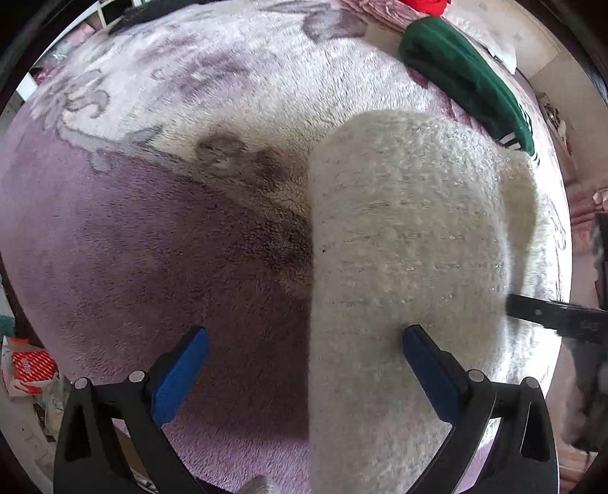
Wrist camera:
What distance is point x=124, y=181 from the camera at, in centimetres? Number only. 14.4
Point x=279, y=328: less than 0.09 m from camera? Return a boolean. False
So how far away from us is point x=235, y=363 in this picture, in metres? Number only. 0.146
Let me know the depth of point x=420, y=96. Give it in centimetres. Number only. 23.0
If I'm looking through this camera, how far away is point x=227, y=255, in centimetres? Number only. 15.7
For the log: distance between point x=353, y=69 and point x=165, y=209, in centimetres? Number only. 26.7
